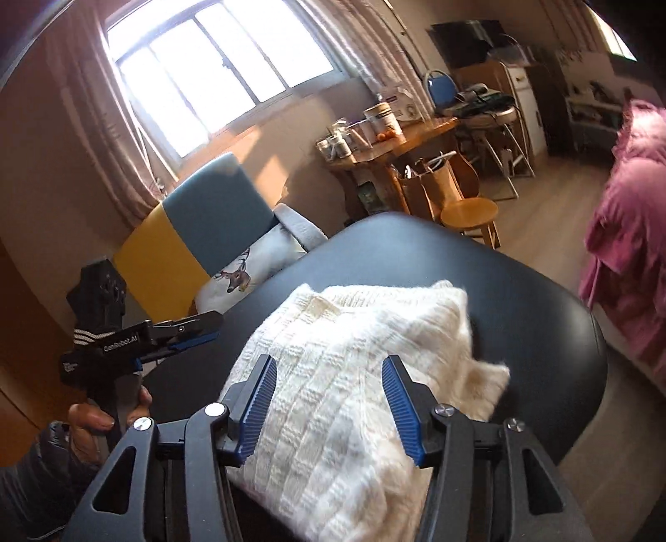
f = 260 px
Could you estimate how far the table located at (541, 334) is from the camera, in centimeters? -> Approx. 17.9 cm.
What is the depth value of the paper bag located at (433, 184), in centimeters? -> Approx. 89.6 cm.
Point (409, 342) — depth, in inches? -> Approx. 7.1 in.
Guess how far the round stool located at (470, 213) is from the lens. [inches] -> Approx. 33.9 in.
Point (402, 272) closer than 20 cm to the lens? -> No.
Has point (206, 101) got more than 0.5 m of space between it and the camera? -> Yes.
